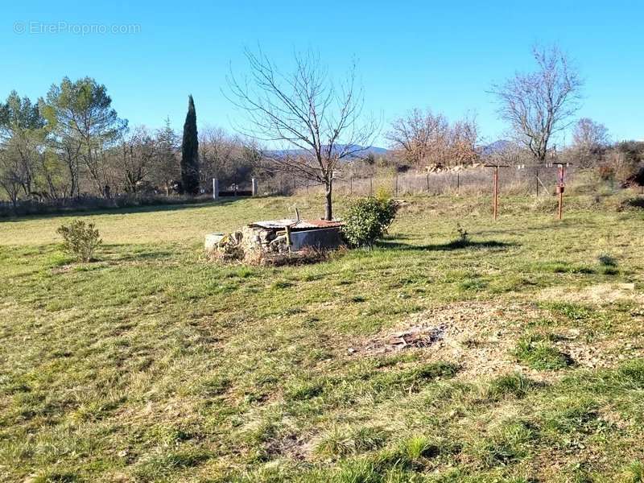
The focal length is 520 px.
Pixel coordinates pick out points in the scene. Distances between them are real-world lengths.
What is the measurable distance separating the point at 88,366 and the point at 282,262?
4717mm

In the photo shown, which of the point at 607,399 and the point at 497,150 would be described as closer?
the point at 607,399

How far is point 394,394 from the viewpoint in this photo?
3.46 metres

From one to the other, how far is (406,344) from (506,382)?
1.14m

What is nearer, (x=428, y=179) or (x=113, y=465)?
(x=113, y=465)

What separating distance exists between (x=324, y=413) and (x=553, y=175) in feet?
74.8

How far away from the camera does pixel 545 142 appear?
1168 inches

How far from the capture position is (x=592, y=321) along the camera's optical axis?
174 inches

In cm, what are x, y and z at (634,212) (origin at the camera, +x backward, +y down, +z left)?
(-1588, -87, -955)

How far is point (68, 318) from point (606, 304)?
19.9 feet

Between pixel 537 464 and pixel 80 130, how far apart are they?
40.3m

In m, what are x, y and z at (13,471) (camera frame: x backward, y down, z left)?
(-2.97, 1.31, 1.76)

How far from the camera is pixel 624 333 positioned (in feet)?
13.4

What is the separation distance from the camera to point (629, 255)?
8.41 meters

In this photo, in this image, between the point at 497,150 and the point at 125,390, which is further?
the point at 497,150

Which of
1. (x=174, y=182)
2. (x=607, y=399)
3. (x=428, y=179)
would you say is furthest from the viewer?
(x=174, y=182)

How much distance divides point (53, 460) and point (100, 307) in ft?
13.4

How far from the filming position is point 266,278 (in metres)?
8.11

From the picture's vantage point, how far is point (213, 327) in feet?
18.7

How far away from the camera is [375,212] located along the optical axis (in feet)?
31.8

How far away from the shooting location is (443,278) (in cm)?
686

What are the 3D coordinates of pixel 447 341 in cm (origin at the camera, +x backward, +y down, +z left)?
(-434, 84, -104)

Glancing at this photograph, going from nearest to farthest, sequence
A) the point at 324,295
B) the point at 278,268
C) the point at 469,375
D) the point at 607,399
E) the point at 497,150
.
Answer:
the point at 607,399, the point at 469,375, the point at 324,295, the point at 278,268, the point at 497,150
